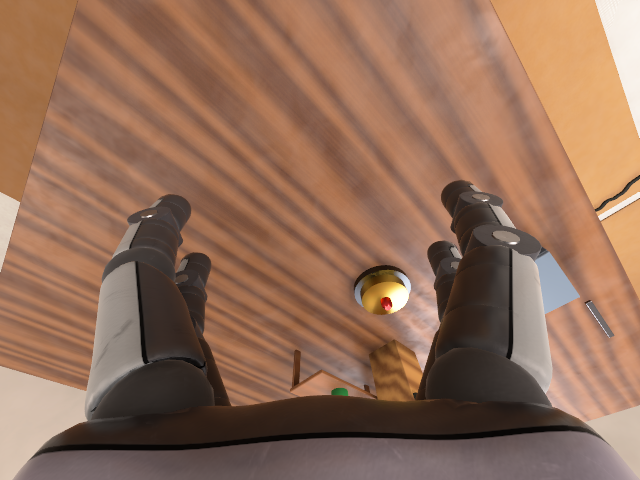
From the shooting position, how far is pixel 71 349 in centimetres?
56.7

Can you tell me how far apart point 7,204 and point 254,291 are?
158.4 cm

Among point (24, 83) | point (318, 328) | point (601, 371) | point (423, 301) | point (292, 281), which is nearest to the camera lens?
point (292, 281)

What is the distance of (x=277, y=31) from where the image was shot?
10.54 inches

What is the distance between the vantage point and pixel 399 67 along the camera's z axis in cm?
28.8

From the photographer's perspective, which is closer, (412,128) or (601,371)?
(412,128)

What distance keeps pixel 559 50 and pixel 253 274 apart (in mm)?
1345

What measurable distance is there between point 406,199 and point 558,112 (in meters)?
1.156

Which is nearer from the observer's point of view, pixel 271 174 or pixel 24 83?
pixel 271 174

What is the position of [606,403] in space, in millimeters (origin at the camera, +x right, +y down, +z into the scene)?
(939, 536, 781)

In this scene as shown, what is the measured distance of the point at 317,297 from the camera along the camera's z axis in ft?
1.616

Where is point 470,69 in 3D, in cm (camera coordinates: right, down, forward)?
(18.3, -20.8, 29.0)

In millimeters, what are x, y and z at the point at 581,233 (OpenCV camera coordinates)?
(463, -12, 422)

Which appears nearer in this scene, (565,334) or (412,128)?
(412,128)

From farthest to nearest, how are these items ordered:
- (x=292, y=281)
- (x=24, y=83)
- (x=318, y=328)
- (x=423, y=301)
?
(x=24, y=83) → (x=318, y=328) → (x=423, y=301) → (x=292, y=281)

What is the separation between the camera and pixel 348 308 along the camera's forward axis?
51.2 centimetres

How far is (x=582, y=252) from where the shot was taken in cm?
44.5

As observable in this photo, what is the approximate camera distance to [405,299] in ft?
1.481

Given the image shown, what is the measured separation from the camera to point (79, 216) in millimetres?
383

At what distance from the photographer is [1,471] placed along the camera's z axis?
1.112 meters

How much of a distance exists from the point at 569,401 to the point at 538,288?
1.152m

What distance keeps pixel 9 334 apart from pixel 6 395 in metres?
1.341

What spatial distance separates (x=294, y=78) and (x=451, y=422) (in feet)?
1.132
